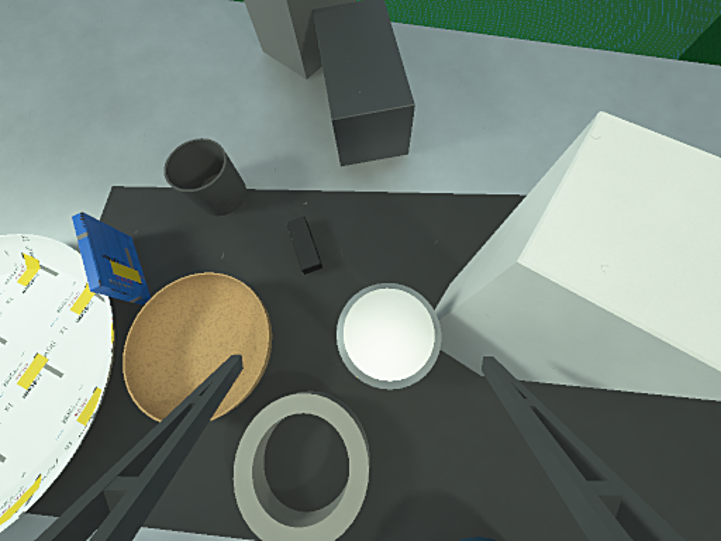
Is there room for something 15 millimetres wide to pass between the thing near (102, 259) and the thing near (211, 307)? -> yes
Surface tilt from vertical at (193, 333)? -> approx. 90°
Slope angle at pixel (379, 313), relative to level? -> approx. 0°
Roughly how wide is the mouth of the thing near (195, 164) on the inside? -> approx. 58 millimetres
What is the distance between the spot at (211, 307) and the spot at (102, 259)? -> approx. 100 millimetres
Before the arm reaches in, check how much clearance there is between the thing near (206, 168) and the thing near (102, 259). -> approx. 77 millimetres
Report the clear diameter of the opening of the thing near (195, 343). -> approx. 123 millimetres
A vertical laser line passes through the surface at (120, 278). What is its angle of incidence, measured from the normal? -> approx. 90°
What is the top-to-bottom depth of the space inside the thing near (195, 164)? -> approx. 49 millimetres
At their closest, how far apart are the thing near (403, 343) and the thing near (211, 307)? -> approx. 70 millimetres
